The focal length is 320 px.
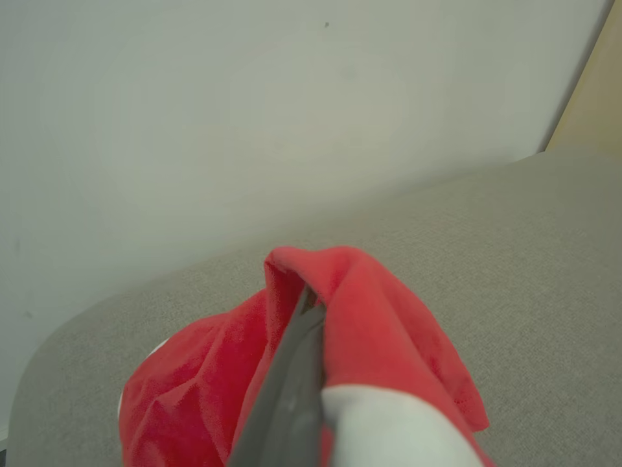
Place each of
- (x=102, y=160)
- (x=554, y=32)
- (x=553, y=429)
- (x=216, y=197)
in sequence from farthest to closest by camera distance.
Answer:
(x=554, y=32) > (x=216, y=197) > (x=102, y=160) > (x=553, y=429)

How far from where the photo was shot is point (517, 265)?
1.020ft

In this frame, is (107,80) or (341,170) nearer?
(107,80)

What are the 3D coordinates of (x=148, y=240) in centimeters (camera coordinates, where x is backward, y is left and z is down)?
(-44.6, 21.3, 1.0)

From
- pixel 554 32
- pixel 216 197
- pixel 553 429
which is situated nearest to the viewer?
pixel 553 429

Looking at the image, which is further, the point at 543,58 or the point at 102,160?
the point at 543,58

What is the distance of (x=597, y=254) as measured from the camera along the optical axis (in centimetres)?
32.6

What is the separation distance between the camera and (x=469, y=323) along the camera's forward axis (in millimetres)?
249

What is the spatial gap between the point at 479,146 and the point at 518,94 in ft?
0.40

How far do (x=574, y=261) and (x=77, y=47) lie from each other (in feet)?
1.76

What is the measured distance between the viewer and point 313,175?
19.88 inches

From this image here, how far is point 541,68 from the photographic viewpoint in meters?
0.61

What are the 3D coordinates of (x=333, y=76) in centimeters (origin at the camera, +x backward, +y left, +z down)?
(-43.5, -3.1, -20.7)

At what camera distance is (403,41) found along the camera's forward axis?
1.463 feet

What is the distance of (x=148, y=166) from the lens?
0.40 m

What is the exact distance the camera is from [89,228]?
399 mm

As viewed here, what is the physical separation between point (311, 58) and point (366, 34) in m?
0.08

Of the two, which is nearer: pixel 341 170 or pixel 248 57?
pixel 248 57

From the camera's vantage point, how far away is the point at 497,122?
624mm

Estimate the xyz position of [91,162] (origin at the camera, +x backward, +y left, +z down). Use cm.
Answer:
(-36.5, 23.1, -7.4)

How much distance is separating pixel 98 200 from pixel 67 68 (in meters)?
0.14

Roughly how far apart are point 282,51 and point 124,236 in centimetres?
29.9

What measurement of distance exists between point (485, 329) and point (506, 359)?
0.03m
